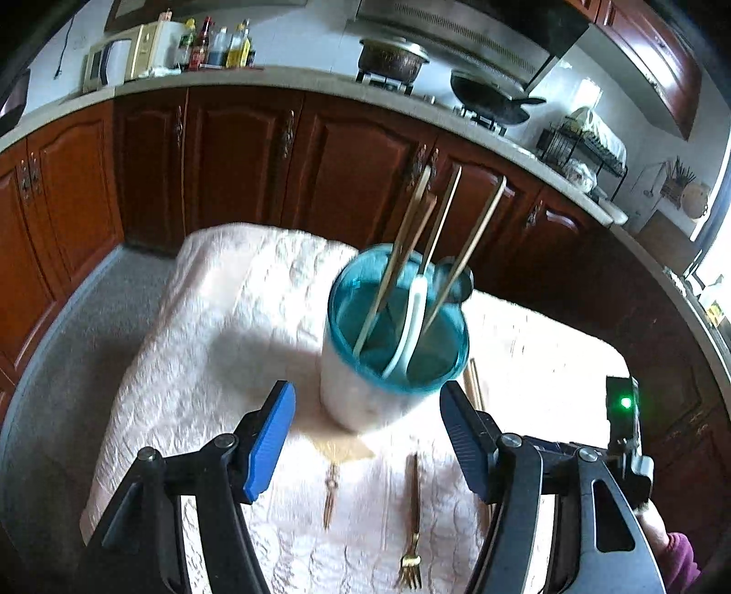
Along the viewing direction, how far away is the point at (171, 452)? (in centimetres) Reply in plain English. Measured from the camera, the point at (171, 452) is 18 centimetres away.
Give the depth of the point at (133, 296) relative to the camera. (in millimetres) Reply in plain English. The distance between the lens and the point at (133, 296) is 848 millimetres.
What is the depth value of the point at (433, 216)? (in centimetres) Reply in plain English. In camera coordinates, the point at (433, 216) has a depth of 87 centimetres.
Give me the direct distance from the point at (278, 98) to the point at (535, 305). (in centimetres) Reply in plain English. The 3D distance between the point at (278, 98) and the point at (535, 305) comes to 128 centimetres.
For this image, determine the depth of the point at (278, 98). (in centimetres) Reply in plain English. From the viewpoint of this photo, the point at (278, 98) is 61 centimetres away.
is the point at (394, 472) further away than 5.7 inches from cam yep
